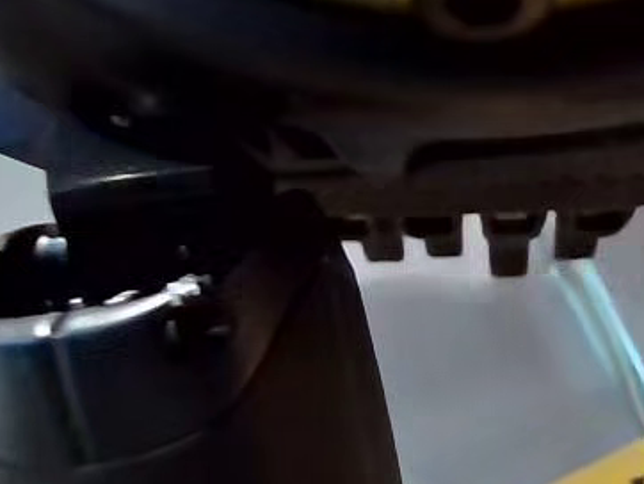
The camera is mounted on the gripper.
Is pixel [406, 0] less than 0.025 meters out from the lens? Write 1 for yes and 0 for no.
0
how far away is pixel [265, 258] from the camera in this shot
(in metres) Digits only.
0.064
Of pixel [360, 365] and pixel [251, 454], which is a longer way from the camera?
pixel [360, 365]
